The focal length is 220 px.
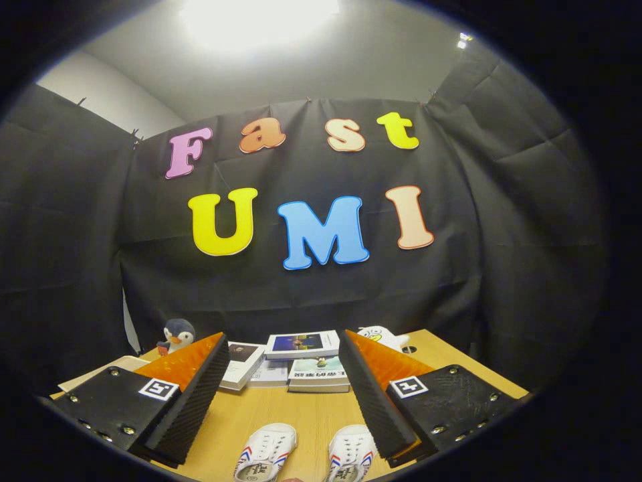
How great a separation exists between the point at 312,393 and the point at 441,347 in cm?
46.8

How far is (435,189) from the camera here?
0.92 meters

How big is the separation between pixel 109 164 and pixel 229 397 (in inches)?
53.23

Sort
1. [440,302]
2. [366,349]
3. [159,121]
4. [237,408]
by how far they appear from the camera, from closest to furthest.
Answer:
[366,349], [237,408], [440,302], [159,121]

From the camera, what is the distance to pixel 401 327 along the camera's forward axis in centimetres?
83.8

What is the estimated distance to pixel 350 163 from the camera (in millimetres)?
952

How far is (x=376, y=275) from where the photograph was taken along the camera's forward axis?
89.1cm

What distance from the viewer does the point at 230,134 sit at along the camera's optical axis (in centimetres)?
94.5

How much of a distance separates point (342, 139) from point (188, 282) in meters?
1.07

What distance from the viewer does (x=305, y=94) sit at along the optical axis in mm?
1719

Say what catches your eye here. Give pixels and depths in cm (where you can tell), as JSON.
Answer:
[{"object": "light wooden bench", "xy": [278, 415]}, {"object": "white plush", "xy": [382, 336], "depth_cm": 52.0}, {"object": "penguin plush", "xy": [176, 335], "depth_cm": 48.6}]

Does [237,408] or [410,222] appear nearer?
[237,408]

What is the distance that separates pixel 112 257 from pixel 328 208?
1.14 metres

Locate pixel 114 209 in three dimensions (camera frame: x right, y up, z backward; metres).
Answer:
(-1.068, 0.211, -0.764)

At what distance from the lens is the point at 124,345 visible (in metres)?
0.66

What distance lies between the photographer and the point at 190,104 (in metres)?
1.58

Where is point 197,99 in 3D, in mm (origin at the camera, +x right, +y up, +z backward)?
(-1173, 1730, -1540)

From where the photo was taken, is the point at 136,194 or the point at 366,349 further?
the point at 136,194
